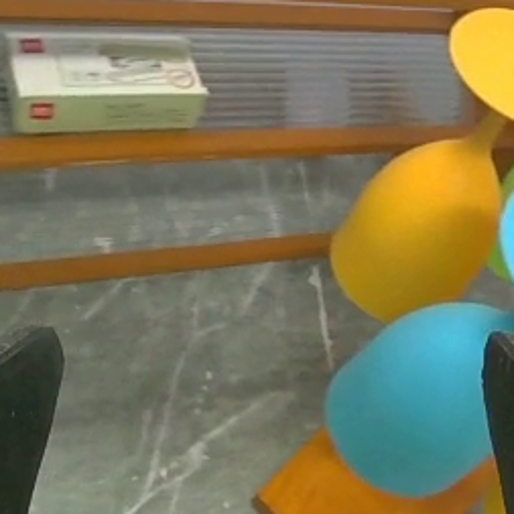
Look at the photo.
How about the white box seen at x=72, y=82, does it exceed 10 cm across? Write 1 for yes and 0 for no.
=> 0
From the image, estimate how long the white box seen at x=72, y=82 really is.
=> About 11.4 cm
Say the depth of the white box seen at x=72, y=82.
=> About 46.2 cm
